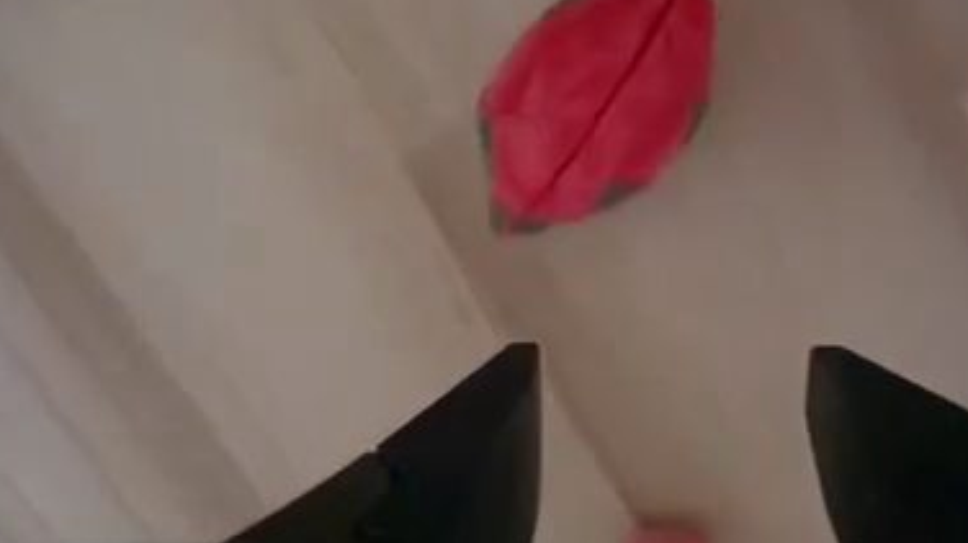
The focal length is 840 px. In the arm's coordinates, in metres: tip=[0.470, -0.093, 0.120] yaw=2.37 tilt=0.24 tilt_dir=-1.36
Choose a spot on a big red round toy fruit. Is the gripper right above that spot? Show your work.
Big red round toy fruit: pixel (601, 93)
Where the gripper would land: (730, 218)
Error right in the picture ~ -0.026 m
Error up in the picture ~ 0.035 m
Picture right, in the arm's axes = (cos(yaw), sin(yaw)) = (cos(2.37), sin(2.37)) = (-0.717, 0.697)
Picture up, in the arm's axes = (-sin(yaw), cos(yaw)) = (-0.697, -0.717)
Move = error right * picture right + error up * picture up = -0.026 * (-0.717, 0.697) + 0.035 * (-0.697, -0.717) = (-0.006, -0.043) m
Goal = tip + move = (0.470, -0.093) + (-0.006, -0.043) = (0.464, -0.136) m
Distance to move = sqrt((-0.006)**2 + (-0.043)**2) = 0.043 m
Lined up (within 0.02 m)? 0.043 >= 0.02, so no
